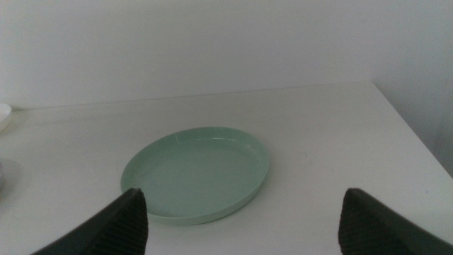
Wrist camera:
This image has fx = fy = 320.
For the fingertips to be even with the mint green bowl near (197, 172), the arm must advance 26.6 centimetres.
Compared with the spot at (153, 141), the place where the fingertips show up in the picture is lower.
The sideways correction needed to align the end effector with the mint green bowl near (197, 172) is 4.4 centimetres to the left.
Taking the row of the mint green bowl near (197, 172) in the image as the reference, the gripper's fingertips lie below it.
